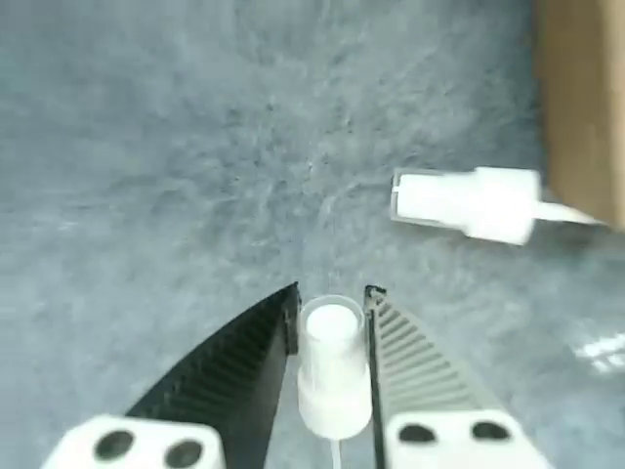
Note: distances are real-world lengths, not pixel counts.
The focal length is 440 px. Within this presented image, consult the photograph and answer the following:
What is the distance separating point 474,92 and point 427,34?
23mm

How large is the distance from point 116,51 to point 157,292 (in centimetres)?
8.6

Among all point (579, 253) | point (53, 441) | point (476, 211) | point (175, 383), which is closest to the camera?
point (175, 383)

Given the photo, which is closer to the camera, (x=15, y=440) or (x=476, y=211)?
(x=476, y=211)

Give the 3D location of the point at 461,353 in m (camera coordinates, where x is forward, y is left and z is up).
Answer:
(0.169, -0.057, -0.045)

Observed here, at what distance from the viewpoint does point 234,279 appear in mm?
165

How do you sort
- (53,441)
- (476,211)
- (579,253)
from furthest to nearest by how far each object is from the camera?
(53,441)
(579,253)
(476,211)

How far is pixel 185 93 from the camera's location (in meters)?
0.142

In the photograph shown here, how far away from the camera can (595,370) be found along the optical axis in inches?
6.61

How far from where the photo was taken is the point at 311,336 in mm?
121

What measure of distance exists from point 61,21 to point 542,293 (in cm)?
18.4

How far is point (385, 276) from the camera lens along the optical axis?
0.527ft

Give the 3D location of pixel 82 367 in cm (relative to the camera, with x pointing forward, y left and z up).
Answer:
(18.5, 9.6, -5.5)

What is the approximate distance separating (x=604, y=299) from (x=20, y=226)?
21.4 cm

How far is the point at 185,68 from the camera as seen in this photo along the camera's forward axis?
0.140m

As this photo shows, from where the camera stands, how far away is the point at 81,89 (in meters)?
0.144

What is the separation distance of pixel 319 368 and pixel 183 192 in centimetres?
7.7

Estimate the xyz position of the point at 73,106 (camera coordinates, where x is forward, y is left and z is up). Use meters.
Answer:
(0.147, 0.079, 0.042)

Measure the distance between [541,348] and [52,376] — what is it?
198 millimetres

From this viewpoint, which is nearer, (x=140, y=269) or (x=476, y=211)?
(x=476, y=211)

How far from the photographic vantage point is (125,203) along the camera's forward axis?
0.518ft

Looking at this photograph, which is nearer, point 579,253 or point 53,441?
point 579,253

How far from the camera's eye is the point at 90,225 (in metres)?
0.162
